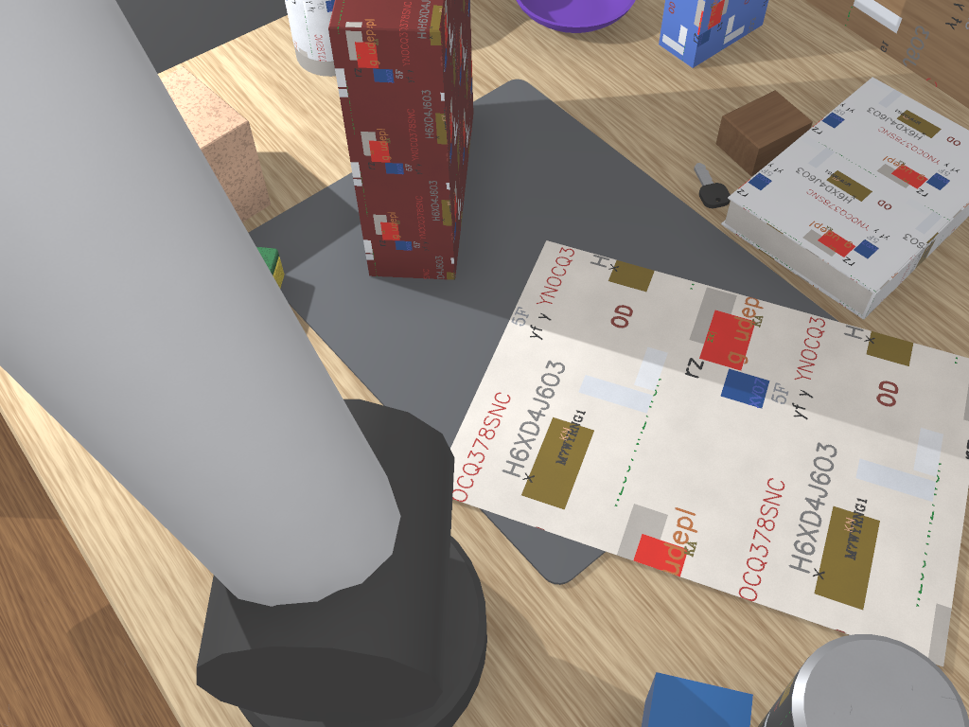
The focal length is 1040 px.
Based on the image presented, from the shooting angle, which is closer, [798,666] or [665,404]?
[798,666]

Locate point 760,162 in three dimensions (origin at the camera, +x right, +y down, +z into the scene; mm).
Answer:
(200, -146, 755)

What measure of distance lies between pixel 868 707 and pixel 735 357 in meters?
0.276

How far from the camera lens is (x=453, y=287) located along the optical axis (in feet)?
2.318

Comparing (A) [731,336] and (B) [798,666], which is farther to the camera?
(A) [731,336]

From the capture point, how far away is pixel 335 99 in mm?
818

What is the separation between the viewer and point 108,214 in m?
0.252

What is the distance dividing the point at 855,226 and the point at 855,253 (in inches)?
0.93

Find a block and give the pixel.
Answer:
(761, 131)

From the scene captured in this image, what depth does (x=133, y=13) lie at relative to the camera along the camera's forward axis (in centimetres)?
87.9

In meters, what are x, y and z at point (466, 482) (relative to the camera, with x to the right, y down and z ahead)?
(-0.010, 0.071, 0.622)

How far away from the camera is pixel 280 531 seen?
374 millimetres

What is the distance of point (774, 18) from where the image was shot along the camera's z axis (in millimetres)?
867

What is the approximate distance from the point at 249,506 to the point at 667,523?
0.315 m

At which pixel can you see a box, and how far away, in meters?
(406, 127), 0.597 meters

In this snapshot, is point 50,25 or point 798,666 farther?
point 798,666

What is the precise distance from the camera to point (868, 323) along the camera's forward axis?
0.688 meters

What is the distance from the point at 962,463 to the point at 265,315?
1.550 ft

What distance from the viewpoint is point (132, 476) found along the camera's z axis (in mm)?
336
